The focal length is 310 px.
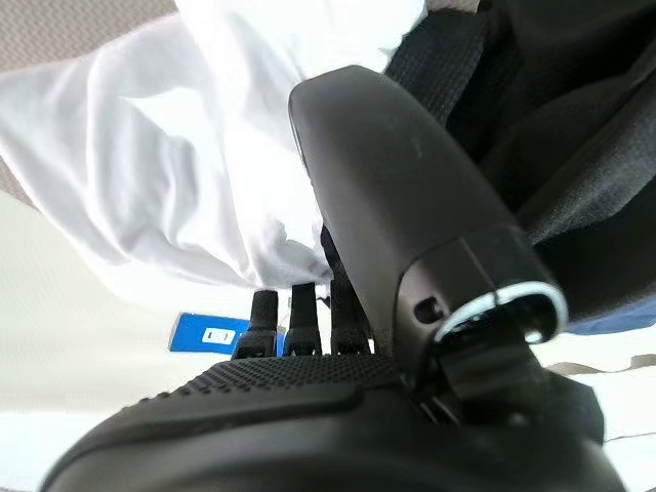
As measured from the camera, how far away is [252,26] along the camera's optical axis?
0.10 metres

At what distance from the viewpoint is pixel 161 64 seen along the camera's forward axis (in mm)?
103

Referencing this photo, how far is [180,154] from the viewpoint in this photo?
0.383 feet

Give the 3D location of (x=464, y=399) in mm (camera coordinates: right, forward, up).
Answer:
(20, 45, -23)

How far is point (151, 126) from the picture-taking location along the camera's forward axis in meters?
0.11

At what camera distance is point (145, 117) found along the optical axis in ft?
0.36

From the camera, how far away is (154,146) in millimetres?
115

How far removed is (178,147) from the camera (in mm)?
116

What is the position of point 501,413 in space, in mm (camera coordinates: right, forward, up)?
(25, 45, -25)

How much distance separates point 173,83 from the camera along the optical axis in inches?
4.17

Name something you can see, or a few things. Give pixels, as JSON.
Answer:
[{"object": "white cloth", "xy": [154, 174]}]
